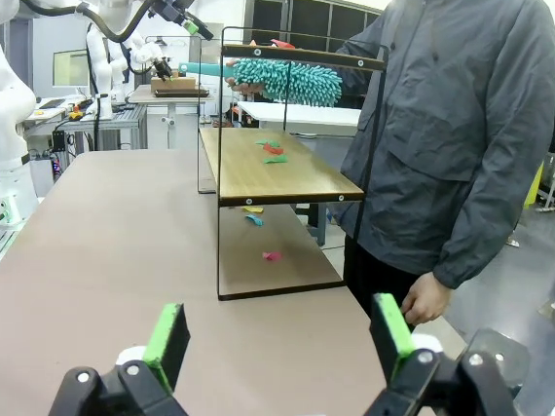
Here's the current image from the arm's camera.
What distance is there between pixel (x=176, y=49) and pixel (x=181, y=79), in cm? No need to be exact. Just about 371 cm.
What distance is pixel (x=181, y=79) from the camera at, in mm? About 2496 mm.
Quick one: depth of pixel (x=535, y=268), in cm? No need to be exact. 219 cm.
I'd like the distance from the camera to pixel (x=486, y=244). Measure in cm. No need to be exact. Its depth is about 46 cm.
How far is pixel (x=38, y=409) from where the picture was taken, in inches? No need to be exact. 11 in from the camera.
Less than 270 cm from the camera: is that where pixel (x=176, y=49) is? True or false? false
